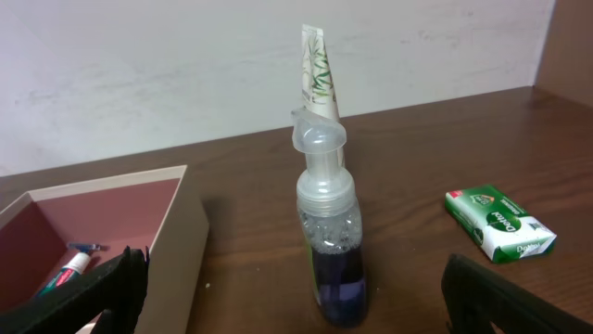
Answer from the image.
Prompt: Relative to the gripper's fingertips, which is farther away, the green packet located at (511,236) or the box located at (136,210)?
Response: box

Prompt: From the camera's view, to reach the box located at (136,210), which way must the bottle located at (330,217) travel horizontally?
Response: left

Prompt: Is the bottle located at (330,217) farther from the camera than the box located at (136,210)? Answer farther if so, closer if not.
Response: closer

